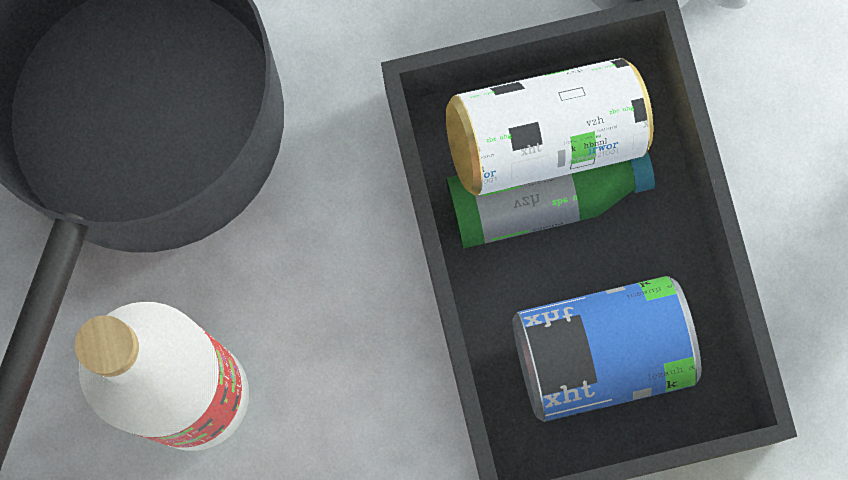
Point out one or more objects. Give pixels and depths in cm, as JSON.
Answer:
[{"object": "bottle", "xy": [545, 201], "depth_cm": 115.2}]

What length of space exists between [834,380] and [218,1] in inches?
19.61

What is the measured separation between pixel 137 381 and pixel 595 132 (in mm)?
342

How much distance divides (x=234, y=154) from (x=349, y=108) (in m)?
0.086

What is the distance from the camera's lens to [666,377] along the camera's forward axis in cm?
111.7

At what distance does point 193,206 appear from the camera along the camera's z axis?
1100 millimetres

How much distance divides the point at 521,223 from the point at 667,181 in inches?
4.54

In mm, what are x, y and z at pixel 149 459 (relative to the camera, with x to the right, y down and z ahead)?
(-186, 149, 1178)

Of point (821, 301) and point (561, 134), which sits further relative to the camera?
point (821, 301)

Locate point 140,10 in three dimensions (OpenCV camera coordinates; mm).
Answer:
(-200, -162, 1229)

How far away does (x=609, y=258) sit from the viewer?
1192mm

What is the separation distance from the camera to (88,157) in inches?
47.68

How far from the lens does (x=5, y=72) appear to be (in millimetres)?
1193

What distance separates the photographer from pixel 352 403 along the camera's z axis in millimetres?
1182

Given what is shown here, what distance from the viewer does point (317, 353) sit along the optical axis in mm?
1188

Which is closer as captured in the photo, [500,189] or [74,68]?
[500,189]

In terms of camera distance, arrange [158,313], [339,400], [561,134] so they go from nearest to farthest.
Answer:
[158,313] → [561,134] → [339,400]

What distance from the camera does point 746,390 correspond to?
1.174m
